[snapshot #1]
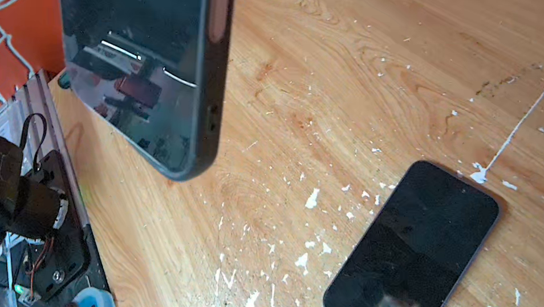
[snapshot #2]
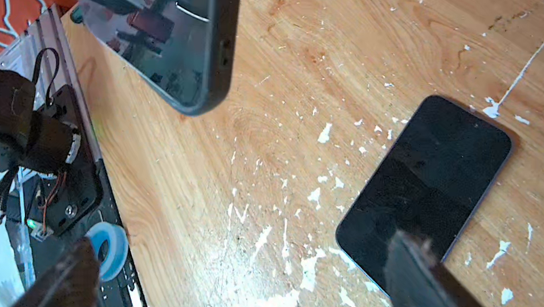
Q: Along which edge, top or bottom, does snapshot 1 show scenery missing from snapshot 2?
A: Top
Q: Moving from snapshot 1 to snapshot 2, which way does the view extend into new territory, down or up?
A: Down
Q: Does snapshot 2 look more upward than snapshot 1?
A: No
